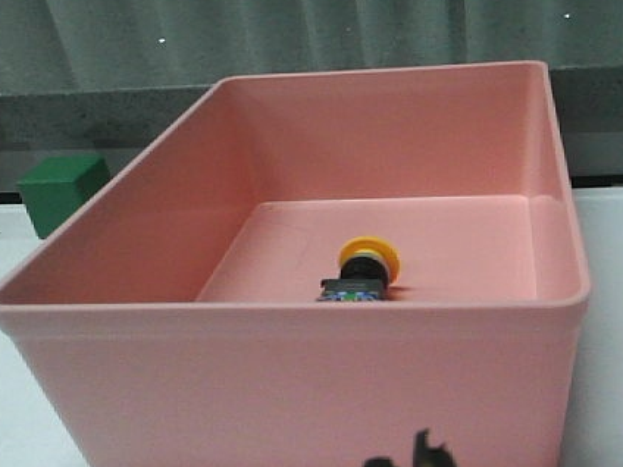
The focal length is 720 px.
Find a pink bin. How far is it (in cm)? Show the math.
Pixel: (297, 375)
Edge pixels: (13, 273), (588, 273)
Span in pixels = 588 - 13 = 575 px
Real span ≈ 23.7 cm
Distance from the camera = focal length · real span / span in pixels = 720 · 23.7 / 575 = 29.7 cm
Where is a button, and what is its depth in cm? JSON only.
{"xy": [359, 270], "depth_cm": 42.5}
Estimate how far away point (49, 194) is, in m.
0.55
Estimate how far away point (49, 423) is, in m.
0.38
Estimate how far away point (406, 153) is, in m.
0.55
